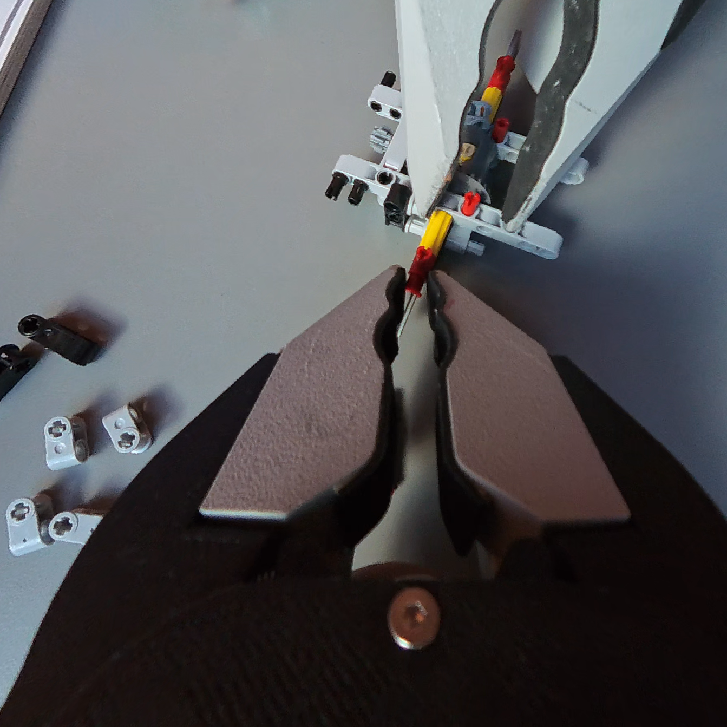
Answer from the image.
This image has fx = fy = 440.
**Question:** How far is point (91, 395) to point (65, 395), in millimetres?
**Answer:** 8 mm

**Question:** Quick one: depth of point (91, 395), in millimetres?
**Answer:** Around 159 mm.

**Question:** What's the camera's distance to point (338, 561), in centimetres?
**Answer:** It's roughly 7.9 cm from the lens.

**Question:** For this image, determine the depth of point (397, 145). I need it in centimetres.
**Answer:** Maybe 15.0 cm.

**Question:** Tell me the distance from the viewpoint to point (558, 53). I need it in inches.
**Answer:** Somewhere near 4.4 in.

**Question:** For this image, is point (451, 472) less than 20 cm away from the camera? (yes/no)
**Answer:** yes

